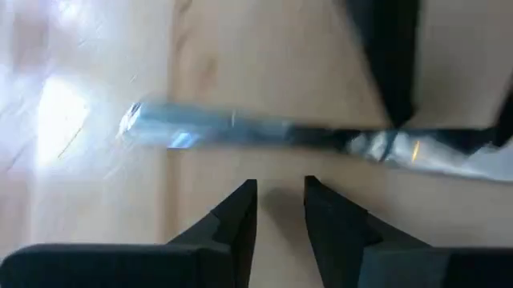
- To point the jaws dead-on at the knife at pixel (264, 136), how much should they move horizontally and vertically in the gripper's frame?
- You'd move 0.7 centimetres to the left and 2.3 centimetres up.
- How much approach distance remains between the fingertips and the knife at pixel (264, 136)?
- 0.5 centimetres more.
